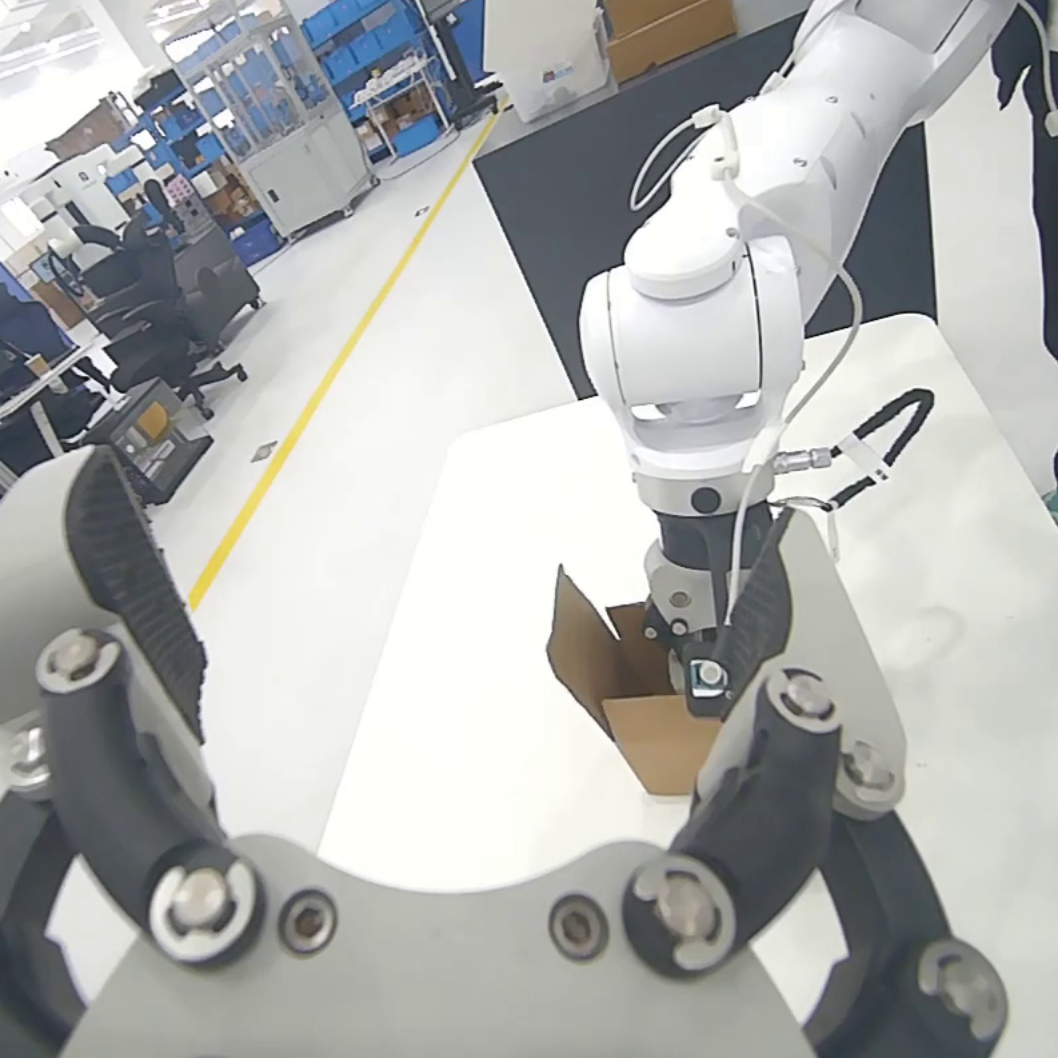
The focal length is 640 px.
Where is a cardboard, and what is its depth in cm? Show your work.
Pixel: (633, 52)
Endpoints: (609, 63), (733, 9)
Size in the image = √((733 - 609)² + (63 - 9)²) = 135 px
Real size ≈ 21.0 cm
Distance from the camera = focal length × real size / size in the image = 640 × 21.0 / 135 = 99.6 cm
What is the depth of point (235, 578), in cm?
223.3
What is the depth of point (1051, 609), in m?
0.41
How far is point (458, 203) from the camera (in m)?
4.47
